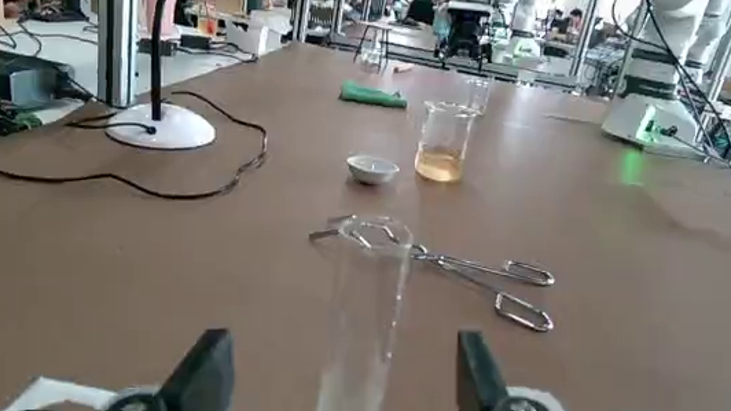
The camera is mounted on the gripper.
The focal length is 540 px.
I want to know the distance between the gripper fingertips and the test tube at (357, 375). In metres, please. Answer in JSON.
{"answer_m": 0.024}
